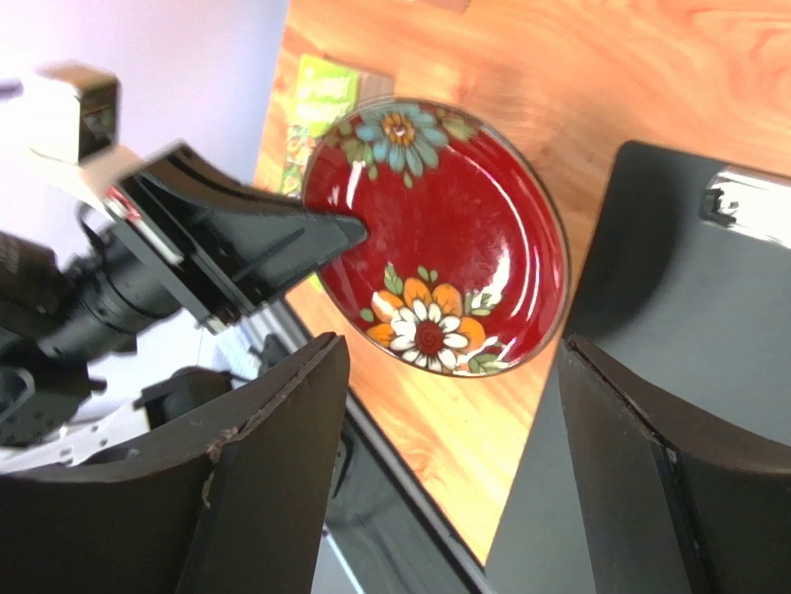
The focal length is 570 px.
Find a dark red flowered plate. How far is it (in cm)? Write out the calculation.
Pixel: (448, 286)
Endpoints: (355, 111), (513, 367)
Apparent size = √((513 - 355)² + (367 - 111)²) = 301 px
Real size ≈ 15.6 cm
Distance from the camera = focal length · real size / apparent size = 570 · 15.6 / 301 = 29.5 cm
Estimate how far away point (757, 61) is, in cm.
26.1
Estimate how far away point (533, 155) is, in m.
0.364
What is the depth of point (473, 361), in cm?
31.5
